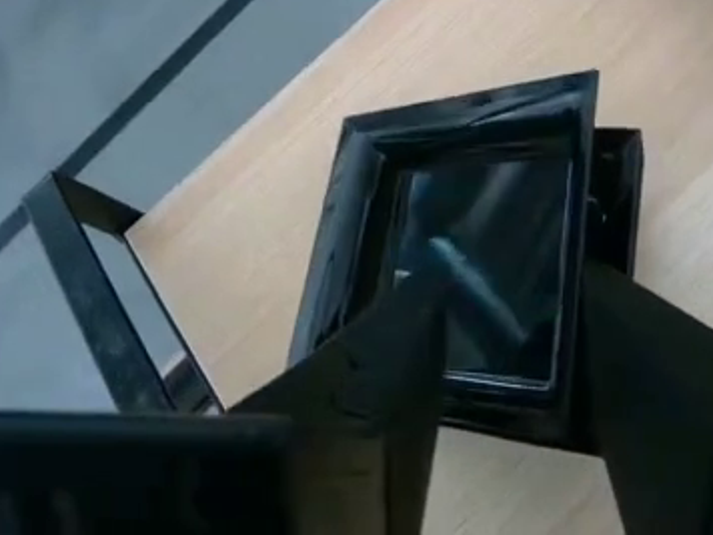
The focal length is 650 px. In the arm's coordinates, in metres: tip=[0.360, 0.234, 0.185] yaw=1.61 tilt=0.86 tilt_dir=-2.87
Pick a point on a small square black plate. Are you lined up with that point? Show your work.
Small square black plate: at (475, 247)
Going straight down, the gripper lands at: (501, 293)
Offset right in the picture ≈ -0.005 m
Offset up in the picture ≈ 0.009 m
Picture right, in the arm's axes = (cos(yaw), sin(yaw)) = (cos(1.61), sin(1.61)) = (-0.039, 0.999)
Picture up, in the arm's axes = (-sin(yaw), cos(yaw)) = (-0.999, -0.039)
Move = offset right × picture right + offset up × picture up = -0.005 × (-0.039, 0.999) + 0.009 × (-0.999, -0.039) = (-0.009, -0.005) m
Target = tip + move = (0.360, 0.234) + (-0.009, -0.005) = (0.351, 0.229) m
Distance to move = √((-0.009)² + (-0.005)²) = 0.010 m
Lined up (within 0.02 m)? 0.010 < 0.02, so yes
